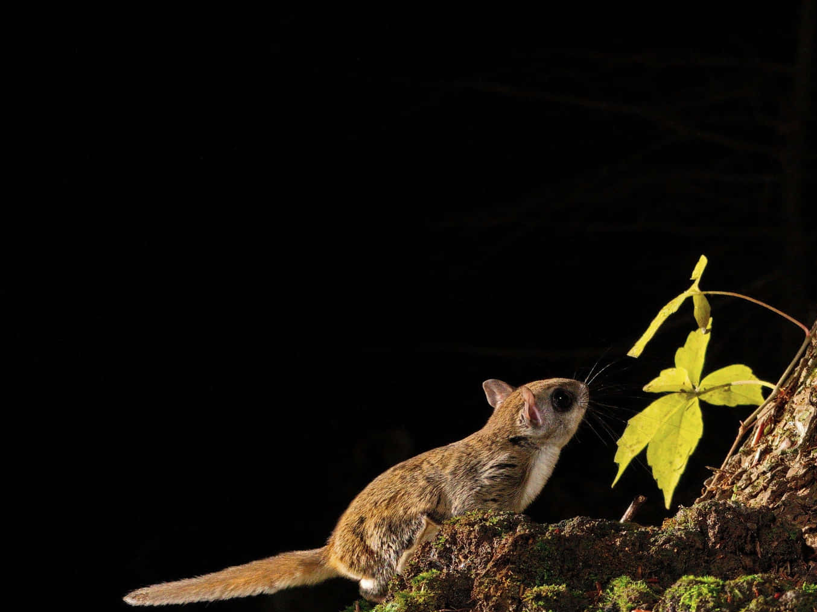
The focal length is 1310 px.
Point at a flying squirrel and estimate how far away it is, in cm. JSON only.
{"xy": [413, 499], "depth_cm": 62.5}
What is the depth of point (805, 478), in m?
0.494
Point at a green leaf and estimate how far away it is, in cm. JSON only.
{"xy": [674, 442], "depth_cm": 51.7}
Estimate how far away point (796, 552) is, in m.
0.452
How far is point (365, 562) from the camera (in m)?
0.600
